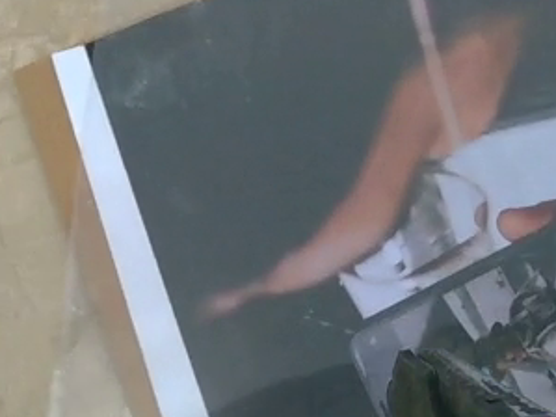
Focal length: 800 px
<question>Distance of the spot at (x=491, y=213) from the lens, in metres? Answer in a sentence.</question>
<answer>The picture puts the spot at (x=491, y=213) at a depth of 0.318 m.</answer>
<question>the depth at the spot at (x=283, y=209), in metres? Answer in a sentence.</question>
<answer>Along the camera's viewing axis, the spot at (x=283, y=209) is 0.328 m out.</answer>
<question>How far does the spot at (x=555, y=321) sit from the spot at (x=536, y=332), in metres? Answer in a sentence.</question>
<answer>The segment joining the spot at (x=536, y=332) and the spot at (x=555, y=321) has a length of 0.008 m.</answer>
